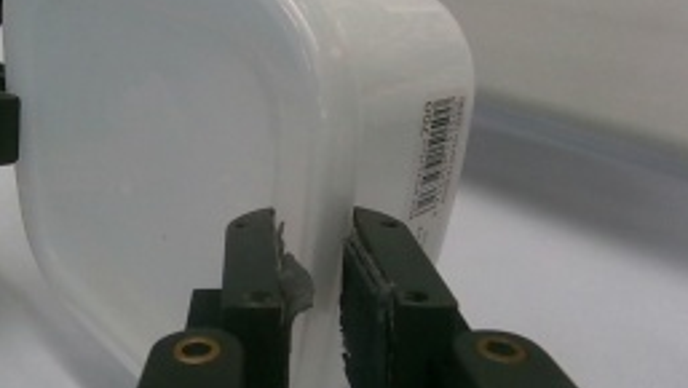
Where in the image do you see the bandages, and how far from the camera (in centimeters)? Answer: Bandages not visible
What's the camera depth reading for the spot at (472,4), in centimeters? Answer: Around 31.1 centimeters
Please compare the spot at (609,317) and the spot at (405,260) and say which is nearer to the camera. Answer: The spot at (405,260)
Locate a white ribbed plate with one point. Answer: White ribbed plate not visible
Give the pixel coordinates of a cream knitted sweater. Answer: Cream knitted sweater not found
